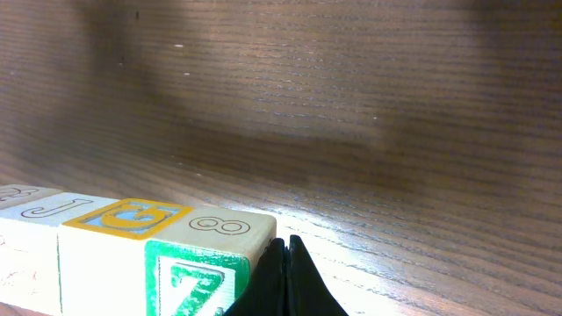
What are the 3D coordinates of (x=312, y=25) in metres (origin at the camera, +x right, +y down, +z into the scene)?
(0.017, -0.066, 0.142)

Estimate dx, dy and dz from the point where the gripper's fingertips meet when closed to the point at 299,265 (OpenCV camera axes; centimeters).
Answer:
(0.6, -0.7, -2.3)

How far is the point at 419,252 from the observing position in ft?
0.420

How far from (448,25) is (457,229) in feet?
0.295

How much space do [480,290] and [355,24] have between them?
0.132 meters

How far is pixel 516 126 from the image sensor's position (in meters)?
0.117

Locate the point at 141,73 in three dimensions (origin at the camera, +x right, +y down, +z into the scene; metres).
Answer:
(-0.083, -0.051, 0.173)

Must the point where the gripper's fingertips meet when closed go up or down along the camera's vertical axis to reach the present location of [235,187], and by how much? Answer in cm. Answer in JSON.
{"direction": "up", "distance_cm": 1.8}

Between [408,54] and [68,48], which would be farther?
[68,48]

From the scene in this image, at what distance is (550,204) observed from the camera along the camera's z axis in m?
0.114

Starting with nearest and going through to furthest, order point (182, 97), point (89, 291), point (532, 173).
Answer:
1. point (89, 291)
2. point (532, 173)
3. point (182, 97)

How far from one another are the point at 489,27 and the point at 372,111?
2.29 inches

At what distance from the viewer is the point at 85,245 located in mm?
86

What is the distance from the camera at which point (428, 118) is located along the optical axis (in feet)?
0.416

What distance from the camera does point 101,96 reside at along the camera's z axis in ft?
0.597

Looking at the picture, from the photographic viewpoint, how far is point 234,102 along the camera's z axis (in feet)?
0.507

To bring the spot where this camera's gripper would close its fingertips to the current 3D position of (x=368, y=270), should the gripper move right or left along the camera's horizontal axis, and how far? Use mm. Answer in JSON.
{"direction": "right", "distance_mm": 43}

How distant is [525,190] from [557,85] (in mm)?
43

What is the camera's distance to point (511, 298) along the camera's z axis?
0.387 feet

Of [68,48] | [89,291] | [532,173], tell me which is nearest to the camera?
[89,291]

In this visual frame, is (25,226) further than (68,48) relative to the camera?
No

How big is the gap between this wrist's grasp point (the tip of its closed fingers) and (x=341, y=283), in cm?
6.0

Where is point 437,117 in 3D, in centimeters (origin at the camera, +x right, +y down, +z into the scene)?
(7.1, -1.8, 12.6)

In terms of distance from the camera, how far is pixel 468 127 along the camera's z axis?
122 mm

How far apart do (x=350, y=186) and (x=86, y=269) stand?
0.108m

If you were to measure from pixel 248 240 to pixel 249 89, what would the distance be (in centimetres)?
9.1

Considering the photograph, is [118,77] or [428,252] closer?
[428,252]
